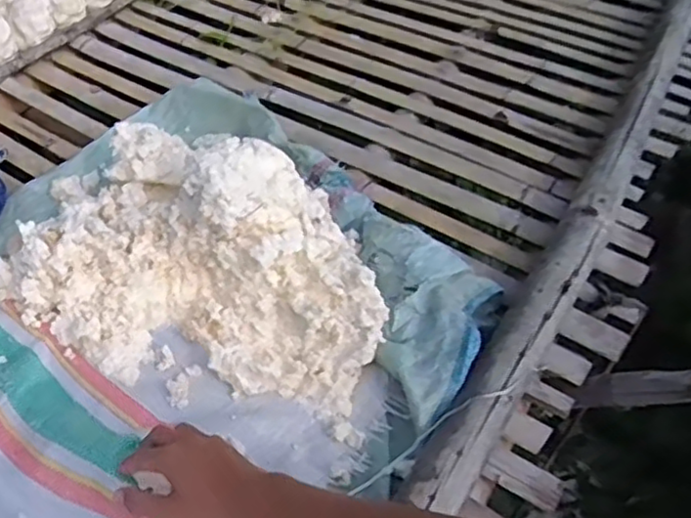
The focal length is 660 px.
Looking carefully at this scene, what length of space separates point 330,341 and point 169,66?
0.658 meters

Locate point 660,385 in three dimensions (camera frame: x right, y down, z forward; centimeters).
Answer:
(30.8, 13.0, 76.0)

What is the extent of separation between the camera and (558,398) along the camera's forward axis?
801 mm

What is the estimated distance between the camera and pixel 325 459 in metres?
0.703

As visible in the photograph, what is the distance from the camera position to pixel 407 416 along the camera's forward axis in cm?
73.7

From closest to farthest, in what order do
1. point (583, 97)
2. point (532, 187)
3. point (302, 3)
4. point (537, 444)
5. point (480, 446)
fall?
point (480, 446) → point (537, 444) → point (532, 187) → point (583, 97) → point (302, 3)

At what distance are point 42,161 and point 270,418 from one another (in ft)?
1.841

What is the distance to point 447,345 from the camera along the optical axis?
76.6cm

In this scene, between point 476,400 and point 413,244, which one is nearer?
point 476,400

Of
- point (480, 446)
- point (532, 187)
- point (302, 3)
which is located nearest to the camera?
point (480, 446)

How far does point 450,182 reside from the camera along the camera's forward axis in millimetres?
1005

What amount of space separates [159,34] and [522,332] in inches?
34.20

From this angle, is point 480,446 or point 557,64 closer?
point 480,446

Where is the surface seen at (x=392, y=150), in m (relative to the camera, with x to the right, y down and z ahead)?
(0.064, -0.166, 1.065)

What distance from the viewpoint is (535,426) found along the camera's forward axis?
2.525ft

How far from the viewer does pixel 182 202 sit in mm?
787

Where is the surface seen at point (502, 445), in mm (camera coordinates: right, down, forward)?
(162, 202, 766)

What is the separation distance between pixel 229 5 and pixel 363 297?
2.614 ft

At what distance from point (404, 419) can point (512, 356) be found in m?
0.130

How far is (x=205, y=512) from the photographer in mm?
553

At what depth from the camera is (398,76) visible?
1.198m

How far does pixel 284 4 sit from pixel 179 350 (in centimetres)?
82.7
